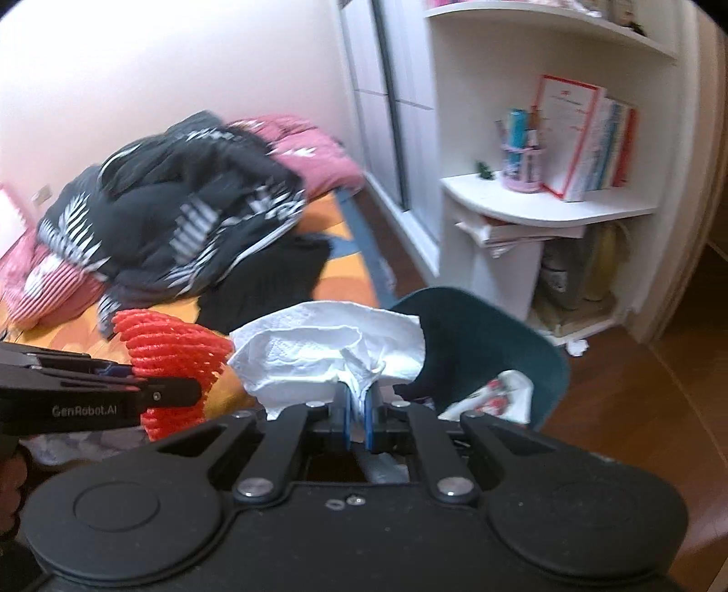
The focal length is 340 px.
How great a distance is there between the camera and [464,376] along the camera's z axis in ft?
1.62

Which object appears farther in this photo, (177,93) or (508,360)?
(177,93)

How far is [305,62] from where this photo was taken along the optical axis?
1.35 m

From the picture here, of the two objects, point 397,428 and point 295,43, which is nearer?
point 397,428

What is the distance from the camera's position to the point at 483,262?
2.699 feet

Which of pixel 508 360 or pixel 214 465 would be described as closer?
pixel 214 465

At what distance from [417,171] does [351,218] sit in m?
0.53

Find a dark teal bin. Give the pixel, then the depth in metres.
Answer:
(492, 351), 0.429 metres

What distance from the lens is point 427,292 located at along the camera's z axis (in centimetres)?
43.2

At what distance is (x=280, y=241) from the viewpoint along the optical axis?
0.60 meters

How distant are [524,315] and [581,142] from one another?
519 mm

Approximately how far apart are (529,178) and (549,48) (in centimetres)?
37.3

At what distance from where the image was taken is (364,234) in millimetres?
671

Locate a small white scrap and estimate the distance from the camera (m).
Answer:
[577,349], 0.830 m

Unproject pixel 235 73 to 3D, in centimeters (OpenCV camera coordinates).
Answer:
(-61.3, -118.1, 130.5)

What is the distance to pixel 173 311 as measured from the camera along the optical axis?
0.59 metres

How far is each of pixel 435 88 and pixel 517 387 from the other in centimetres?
62.6

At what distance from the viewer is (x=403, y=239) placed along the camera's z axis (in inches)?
50.85

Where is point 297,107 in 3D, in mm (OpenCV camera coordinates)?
(-312, -1041, 1499)

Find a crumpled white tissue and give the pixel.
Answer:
(328, 355)
